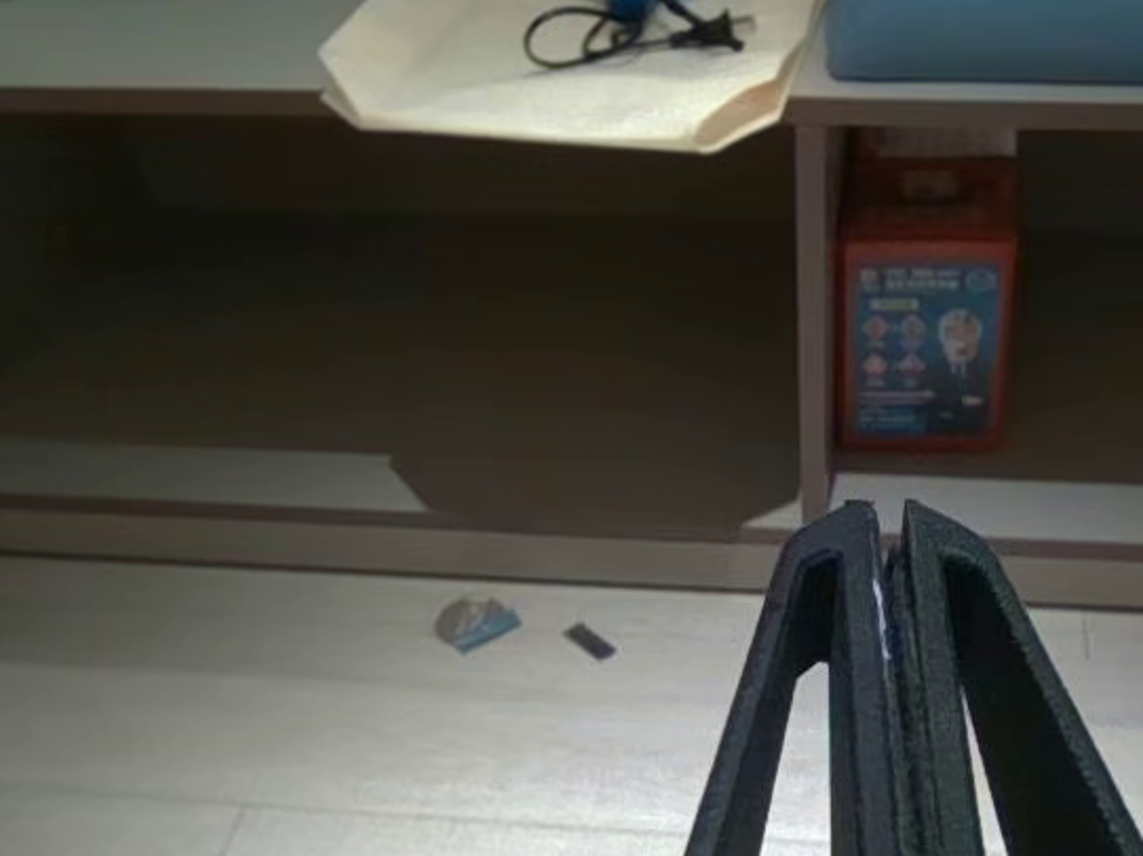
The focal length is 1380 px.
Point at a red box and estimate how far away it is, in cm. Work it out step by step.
Location: (933, 209)
Opposite edges: (922, 450), (930, 159)
Apparent size = sqrt((930 - 922)**2 + (450 - 159)**2) = 291 px
Real size ~ 23.1 cm
Distance from the camera = focal length * real size / apparent size = 1380 * 23.1 / 291 = 109.5 cm
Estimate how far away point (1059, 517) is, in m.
1.090
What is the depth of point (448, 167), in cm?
141.0
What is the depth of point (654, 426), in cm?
118.5
